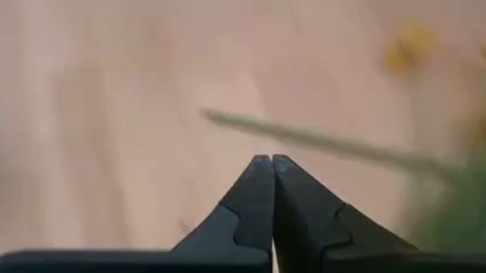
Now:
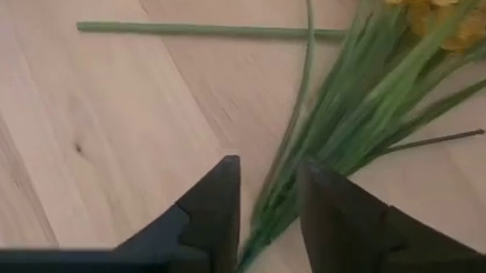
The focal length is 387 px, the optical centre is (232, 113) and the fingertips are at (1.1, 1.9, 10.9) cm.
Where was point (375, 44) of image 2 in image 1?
out of view
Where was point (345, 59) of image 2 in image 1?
[454, 194]
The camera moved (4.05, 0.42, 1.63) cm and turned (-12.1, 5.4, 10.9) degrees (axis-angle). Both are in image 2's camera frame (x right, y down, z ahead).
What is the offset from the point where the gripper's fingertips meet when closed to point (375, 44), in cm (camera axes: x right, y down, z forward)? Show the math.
Match in image 1: out of view, so can't triangulate
Estimated depth ≈ 17.9 cm
Right of the camera = (x - centre x) * depth / focal length = (375 - 232) * 17.9 / 387 = 6.6 cm
Down from the camera = (y - centre y) * depth / focal length = (44 - 113) * 17.9 / 387 = -3.2 cm
Offset = (right, down, depth) - fingertips = (6.6, -3.2, 17.9) - (1.1, 1.9, 10.9) = (5.5, -5.1, 7.0) cm
Is that point where the fingertips would close? no
